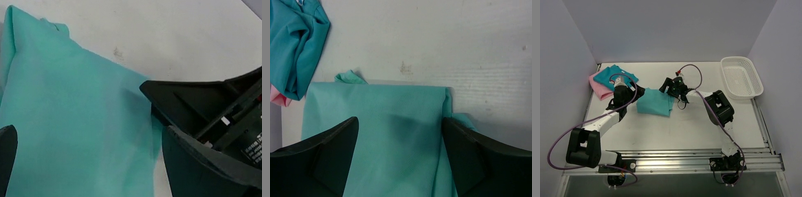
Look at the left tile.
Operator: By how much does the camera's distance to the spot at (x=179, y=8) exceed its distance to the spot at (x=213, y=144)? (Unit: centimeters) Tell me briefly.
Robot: Looks like 21.0 centimeters.
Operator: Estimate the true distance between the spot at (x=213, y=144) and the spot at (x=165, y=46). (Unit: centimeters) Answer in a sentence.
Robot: I get 21.1 centimeters.
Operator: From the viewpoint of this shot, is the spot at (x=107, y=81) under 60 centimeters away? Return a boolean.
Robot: True
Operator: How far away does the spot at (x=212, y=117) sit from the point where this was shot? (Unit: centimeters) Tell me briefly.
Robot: Maybe 27.1 centimeters.
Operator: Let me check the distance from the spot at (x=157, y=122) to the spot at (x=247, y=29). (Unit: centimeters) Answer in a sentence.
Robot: I'd say 42.1 centimeters.
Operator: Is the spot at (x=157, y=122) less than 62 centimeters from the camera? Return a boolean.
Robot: True
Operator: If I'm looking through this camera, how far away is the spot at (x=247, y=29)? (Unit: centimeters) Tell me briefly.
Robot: About 64.9 centimeters from the camera.
